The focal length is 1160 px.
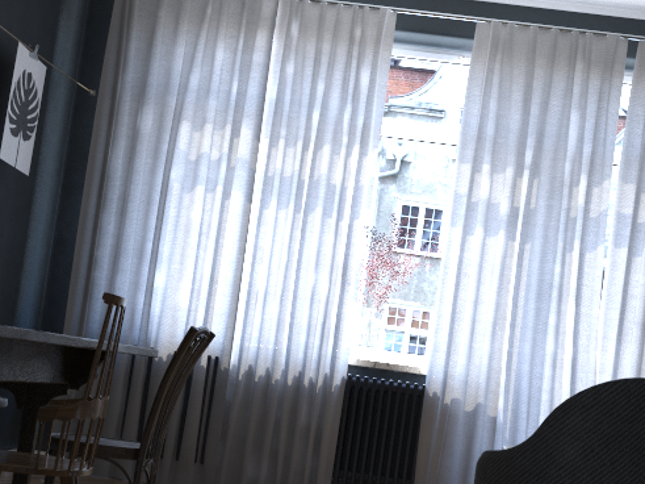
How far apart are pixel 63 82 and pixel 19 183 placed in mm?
784

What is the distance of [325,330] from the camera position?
20.7 ft

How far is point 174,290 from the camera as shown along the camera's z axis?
648 centimetres

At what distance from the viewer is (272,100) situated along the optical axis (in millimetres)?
6577

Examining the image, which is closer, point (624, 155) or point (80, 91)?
point (624, 155)

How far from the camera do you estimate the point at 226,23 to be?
22.0 ft

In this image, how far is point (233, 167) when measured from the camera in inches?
257

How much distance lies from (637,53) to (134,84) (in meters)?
2.79

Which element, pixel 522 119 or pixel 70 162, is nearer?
pixel 522 119

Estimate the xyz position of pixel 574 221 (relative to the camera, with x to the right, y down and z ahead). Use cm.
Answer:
(136, -11, 627)

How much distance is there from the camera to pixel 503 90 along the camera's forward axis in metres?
6.42

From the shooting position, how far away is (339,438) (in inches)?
249

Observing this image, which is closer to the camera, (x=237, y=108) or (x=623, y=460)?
(x=623, y=460)

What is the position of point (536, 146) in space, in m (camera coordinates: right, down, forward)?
(1.17, -0.52, 6.36)

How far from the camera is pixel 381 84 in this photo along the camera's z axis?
21.4 ft

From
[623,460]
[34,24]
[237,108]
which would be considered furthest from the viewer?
[237,108]

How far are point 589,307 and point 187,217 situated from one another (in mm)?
2260

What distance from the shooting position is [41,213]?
655 cm

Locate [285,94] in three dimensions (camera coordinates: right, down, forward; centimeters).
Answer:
(-20, -82, 658)

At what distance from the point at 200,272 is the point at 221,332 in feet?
1.14

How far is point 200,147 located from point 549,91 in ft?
6.42

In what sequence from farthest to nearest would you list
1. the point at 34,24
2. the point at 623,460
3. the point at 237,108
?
the point at 237,108, the point at 34,24, the point at 623,460

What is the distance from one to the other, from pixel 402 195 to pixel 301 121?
76 centimetres
